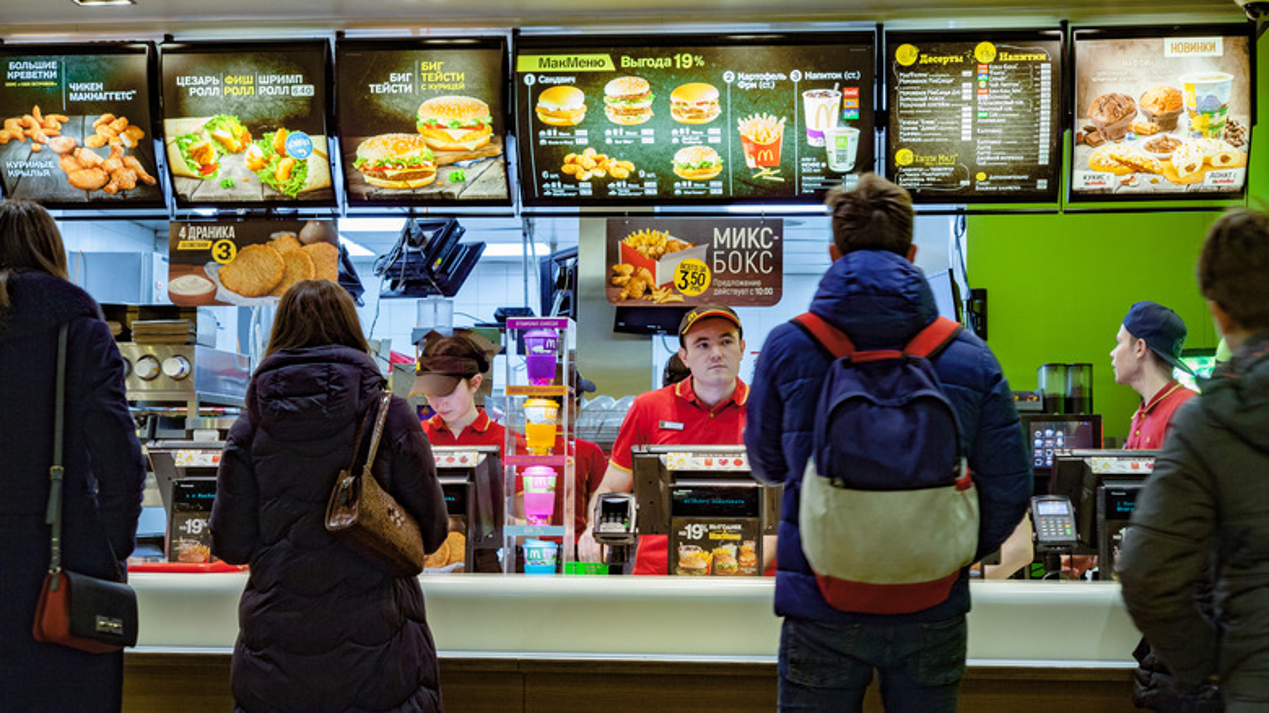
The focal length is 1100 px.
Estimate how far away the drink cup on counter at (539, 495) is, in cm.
325.8
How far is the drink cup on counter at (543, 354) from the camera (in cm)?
327.3
